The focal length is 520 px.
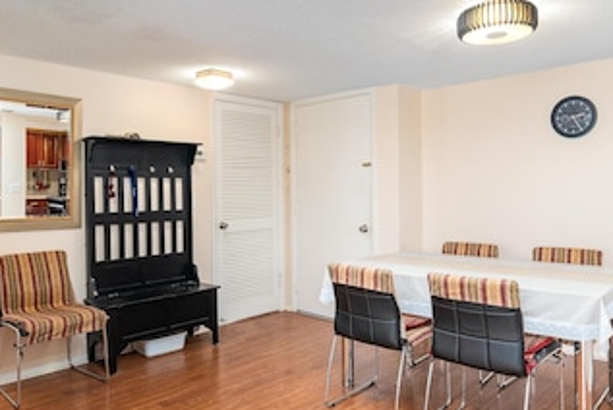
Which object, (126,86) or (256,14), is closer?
(256,14)

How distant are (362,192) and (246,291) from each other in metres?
1.54

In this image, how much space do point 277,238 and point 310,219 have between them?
426mm

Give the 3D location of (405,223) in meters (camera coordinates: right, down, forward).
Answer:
(0.90, 0.16, 4.70)

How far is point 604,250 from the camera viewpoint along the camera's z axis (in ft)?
12.5

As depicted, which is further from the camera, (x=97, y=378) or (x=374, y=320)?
(x=97, y=378)

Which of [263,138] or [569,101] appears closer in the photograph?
[569,101]

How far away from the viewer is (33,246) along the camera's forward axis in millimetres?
3811

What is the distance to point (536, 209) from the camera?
13.6ft

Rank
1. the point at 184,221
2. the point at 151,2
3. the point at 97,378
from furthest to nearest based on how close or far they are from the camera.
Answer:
the point at 184,221 > the point at 97,378 > the point at 151,2

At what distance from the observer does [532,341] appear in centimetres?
281

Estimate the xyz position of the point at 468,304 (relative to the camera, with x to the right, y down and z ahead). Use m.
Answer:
(0.81, 0.49, 2.57)

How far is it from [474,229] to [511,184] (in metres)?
0.51

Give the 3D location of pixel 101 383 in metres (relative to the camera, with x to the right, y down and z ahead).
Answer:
(-1.39, 1.21, 3.59)

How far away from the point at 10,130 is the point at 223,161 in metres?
1.86

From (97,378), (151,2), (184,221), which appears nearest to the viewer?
(151,2)

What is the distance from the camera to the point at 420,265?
340 cm

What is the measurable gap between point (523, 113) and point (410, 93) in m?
1.04

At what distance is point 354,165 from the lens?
500 centimetres

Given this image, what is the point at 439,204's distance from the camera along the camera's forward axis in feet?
15.7

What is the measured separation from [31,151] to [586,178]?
4117 mm

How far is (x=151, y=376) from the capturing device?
146 inches

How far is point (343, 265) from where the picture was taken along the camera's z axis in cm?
317
